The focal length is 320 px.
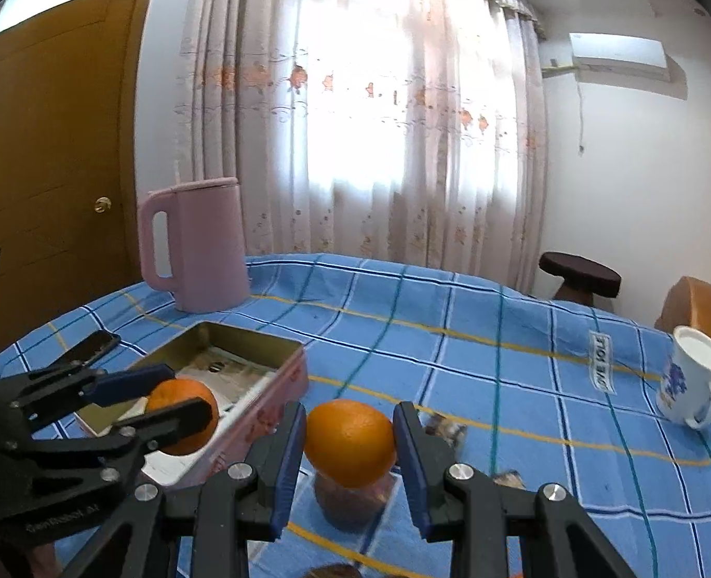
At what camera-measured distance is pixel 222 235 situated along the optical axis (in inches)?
18.58

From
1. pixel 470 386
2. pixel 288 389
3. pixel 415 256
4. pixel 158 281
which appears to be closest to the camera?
pixel 288 389

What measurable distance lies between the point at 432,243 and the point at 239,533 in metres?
1.621

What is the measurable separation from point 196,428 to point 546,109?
2813mm

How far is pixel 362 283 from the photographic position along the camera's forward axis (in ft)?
1.637

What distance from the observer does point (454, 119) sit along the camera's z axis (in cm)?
144.4

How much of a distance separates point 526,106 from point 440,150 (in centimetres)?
102.5

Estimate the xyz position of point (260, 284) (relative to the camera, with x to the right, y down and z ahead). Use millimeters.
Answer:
(-174, -11, 571)

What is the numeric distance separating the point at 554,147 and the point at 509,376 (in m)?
2.461

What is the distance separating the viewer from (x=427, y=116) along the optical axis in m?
1.309

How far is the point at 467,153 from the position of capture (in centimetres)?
159.6

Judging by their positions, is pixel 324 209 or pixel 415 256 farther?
pixel 415 256

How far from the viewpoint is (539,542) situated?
0.146ft

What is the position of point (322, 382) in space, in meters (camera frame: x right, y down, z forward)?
(-0.034, 0.096, 0.318)

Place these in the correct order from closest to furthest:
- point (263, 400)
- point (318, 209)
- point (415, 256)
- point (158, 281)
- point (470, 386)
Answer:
1. point (263, 400)
2. point (470, 386)
3. point (158, 281)
4. point (318, 209)
5. point (415, 256)

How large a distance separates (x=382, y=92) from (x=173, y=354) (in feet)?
4.464

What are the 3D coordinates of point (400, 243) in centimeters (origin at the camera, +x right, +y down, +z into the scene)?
(21.5, -22.2, 152.2)

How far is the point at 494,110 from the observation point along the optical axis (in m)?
1.636

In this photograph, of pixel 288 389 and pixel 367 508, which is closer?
pixel 367 508

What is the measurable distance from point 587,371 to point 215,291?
22.09 inches

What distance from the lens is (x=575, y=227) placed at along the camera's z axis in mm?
1995

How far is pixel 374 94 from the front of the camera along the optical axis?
120.6 centimetres

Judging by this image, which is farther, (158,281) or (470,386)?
(158,281)
